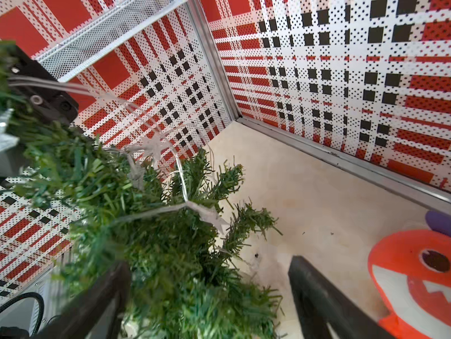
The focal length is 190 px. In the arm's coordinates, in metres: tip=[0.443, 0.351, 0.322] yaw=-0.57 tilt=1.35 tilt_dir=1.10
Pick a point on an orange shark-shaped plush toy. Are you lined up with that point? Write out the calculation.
Orange shark-shaped plush toy: at (422, 264)
Where the gripper would land if lowered straight down: below the picture
Gap right in the picture ≈ 0.181 m
Gap up in the picture ≈ 0.061 m
Picture right, in the arm's axes = (cos(yaw), sin(yaw)) = (cos(-0.57), sin(-0.57)) = (0.842, -0.540)
Picture up, in the arm's axes = (-sin(yaw), cos(yaw)) = (0.540, 0.842)
Move = gap right × picture right + gap up × picture up = 0.181 × (0.842, -0.540) + 0.061 × (0.540, 0.842) = (0.185, -0.046) m
Target = tip + move = (0.443, 0.351) + (0.185, -0.046) = (0.628, 0.305) m
Distance to move = √(0.185² + (-0.046)²) = 0.191 m
Lined up (within 0.02 m)? 0.191 ≥ 0.02, so no
